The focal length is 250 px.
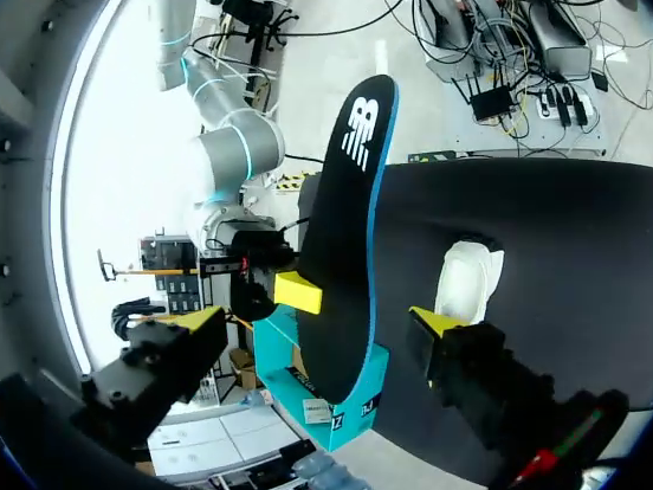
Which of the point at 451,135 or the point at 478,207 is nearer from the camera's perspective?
the point at 478,207

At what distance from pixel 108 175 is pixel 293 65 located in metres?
2.42

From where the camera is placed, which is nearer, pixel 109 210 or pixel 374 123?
pixel 374 123

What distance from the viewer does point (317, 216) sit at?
0.19 m

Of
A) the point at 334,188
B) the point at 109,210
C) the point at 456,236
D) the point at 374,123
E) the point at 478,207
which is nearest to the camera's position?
the point at 374,123

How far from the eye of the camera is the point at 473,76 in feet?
2.46

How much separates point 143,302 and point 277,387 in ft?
6.84

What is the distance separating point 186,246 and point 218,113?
2432 millimetres

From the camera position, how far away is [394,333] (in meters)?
0.52

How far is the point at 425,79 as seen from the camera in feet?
3.64

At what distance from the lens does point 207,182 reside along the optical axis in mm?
328

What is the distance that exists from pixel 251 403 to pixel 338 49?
13.774 ft

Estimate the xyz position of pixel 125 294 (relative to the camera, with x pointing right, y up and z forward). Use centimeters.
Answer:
(-239.4, -65.8, 225.2)

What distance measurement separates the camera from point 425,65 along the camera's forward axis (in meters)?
1.09

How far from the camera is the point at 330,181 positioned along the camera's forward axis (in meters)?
0.18

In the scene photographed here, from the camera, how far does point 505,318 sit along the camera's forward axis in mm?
330

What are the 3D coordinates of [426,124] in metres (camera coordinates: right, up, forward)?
(0.551, 0.636, 1.160)

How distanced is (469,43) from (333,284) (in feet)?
3.56

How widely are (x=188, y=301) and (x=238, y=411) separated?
70.48 inches

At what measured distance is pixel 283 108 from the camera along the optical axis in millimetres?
2315

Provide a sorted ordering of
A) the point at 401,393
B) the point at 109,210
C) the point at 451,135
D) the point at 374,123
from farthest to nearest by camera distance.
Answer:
the point at 109,210
the point at 451,135
the point at 401,393
the point at 374,123

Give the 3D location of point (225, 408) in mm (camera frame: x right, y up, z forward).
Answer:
(-1371, -2355, 2754)

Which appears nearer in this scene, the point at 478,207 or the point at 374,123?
the point at 374,123
